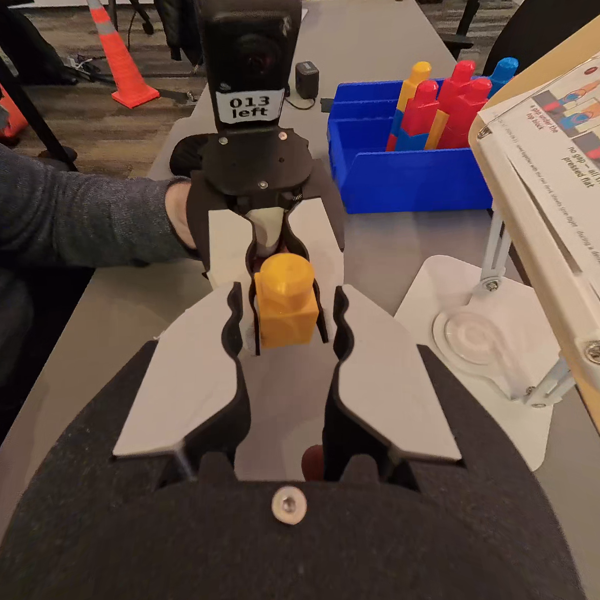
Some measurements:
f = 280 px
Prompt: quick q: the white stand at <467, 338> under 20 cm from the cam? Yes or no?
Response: no

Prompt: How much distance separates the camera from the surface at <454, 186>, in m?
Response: 0.41 m

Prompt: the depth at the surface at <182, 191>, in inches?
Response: 11 in

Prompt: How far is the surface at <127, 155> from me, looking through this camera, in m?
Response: 1.91 m

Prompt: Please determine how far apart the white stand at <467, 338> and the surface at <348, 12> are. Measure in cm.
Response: 154 cm

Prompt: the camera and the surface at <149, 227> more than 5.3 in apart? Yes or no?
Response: yes

